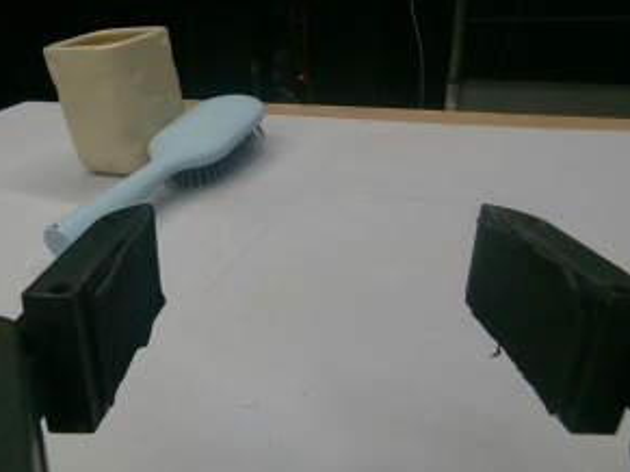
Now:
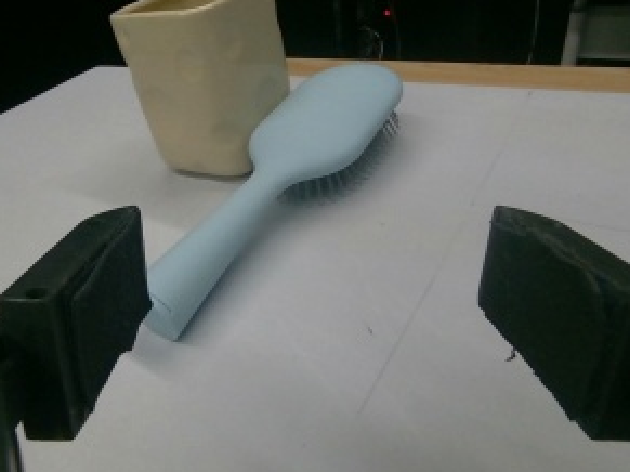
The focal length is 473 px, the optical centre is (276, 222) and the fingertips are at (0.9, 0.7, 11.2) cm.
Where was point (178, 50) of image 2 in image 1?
[94, 75]
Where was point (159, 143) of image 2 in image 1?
[78, 148]
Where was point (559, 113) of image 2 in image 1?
[378, 133]
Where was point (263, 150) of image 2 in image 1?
[157, 147]
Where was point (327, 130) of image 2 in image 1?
[204, 134]
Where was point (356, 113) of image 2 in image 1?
[226, 124]
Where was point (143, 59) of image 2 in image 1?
[67, 81]
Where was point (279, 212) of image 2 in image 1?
[168, 194]
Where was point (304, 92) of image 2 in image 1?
[192, 111]
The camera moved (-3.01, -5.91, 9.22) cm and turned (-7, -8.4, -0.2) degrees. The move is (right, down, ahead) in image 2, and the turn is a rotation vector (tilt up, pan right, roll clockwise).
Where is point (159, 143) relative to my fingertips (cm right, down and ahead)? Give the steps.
Same point in image 1: (78, 148)
Lens distortion: small
Without the rotation = (78, 148) rotated by (7, 8.4, 0.2) degrees = (152, 92)
Parallax in y = 92 - 143 = -51 px
Pixels from centre = 92 - 222 = -130 px
Depth = (focal length * move down - pixels from centre * move ahead) / parallax = (473 * (-5.91) - (-130) * 9.22) / (-51) = (-2795.43 - (-1198.6)) / (-51) = -1596.83 / (-51) = 31.3 cm
Right of the camera = (x - centre x) * depth / focal length = (159 - 276) * 31.3 / 473 = -7.7 cm
Down from the camera = (y - centre y) * depth / focal length = (143 - 222) * 31.3 / 473 = -5.2 cm
Offset = (right, down, depth) - fingertips = (-7.7, -5.2, 31.3) - (0.9, 0.7, 11.2) = (-8.6, -5.9, 20.1) cm
Would the fingertips close on that exact spot? no
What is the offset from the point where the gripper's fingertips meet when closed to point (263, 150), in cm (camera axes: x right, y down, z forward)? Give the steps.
Same point in image 1: (157, 147)
Lens distortion: small
Without the rotation = (157, 147) rotated by (7, 8.4, 0.2) degrees = (227, 89)
Parallax in y = 89 - 150 = -61 px
Pixels from centre = 89 - 222 = -133 px
Depth = (focal length * move down - pixels from centre * move ahead) / parallax = (473 * (-5.91) - (-133) * 9.22) / (-61) = (-2795.43 - (-1226.26)) / (-61) = -1569.17 / (-61) = 25.7 cm
Right of the camera = (x - centre x) * depth / focal length = (263 - 276) * 25.7 / 473 = -0.7 cm
Down from the camera = (y - centre y) * depth / focal length = (150 - 222) * 25.7 / 473 = -3.9 cm
Offset = (right, down, depth) - fingertips = (-0.7, -3.9, 25.7) - (0.9, 0.7, 11.2) = (-1.6, -4.6, 14.5) cm
Would the fingertips close on that exact spot? no
